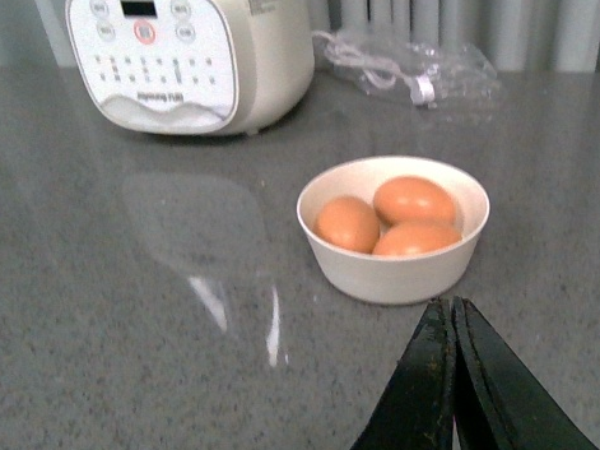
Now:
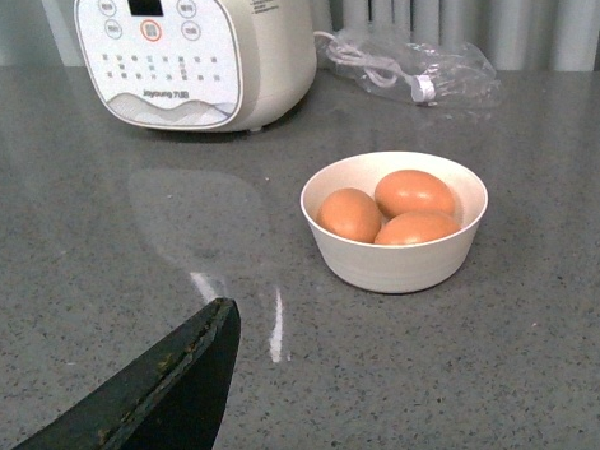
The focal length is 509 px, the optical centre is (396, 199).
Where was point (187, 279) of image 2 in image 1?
[181, 290]
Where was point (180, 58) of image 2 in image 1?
[174, 60]
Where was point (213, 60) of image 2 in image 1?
[208, 62]
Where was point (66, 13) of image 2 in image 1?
[59, 13]
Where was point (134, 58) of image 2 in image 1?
[127, 59]
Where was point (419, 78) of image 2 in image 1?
[419, 79]
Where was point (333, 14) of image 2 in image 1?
[331, 14]
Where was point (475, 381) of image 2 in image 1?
hidden
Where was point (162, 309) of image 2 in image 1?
[154, 321]
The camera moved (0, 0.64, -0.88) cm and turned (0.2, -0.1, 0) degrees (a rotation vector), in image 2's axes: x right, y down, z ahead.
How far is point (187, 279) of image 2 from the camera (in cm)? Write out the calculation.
Same point in image 1: (181, 290)
Lens distortion: small
Corrected for the turn = (181, 290) rotated by (-0.2, 0.1, 0) degrees = (182, 292)
Parallax in y = 292 - 279 = 13 px
Pixels from centre = 292 - 199 = 93 px
Depth = (focal length · move down - pixels from centre · move ahead) / parallax = (509 · 0.64 - 93 · (-0.88)) / 13 = (325.76 - (-81.84)) / 13 = 407.6 / 13 = 31.4 cm
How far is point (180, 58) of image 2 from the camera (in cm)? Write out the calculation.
Same point in image 1: (174, 60)
Lens distortion: small
Corrected for the turn = (174, 60) rotated by (-0.2, 0.1, 0) degrees = (175, 62)
Parallax in x = 175 - 180 = -5 px, too small to triangulate
Estimated depth ≈ 44.6 cm
